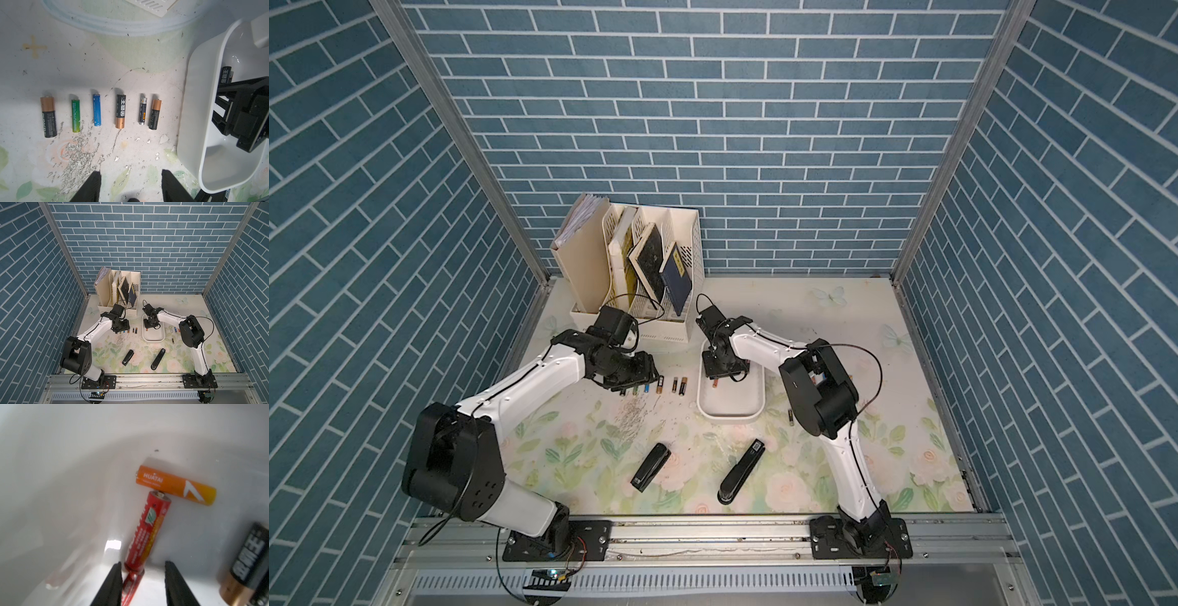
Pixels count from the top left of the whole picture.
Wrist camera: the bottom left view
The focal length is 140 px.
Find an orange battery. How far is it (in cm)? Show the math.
Location: (175, 487)
Opposite edges: (136, 473), (215, 498)
Apparent span = sqrt((215 - 136)**2 + (498 - 473)**2) = 83 px
Actual span ~ 4.8 cm
Distance = focal length * actual span / apparent span = 140 * 4.8 / 83 = 8.1 cm
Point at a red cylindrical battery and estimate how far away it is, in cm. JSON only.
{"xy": [145, 530], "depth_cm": 8.5}
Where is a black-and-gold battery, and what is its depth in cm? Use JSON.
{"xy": [248, 560], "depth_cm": 8.3}
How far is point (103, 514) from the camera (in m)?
0.098
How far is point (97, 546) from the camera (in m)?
0.104
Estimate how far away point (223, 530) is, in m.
0.085
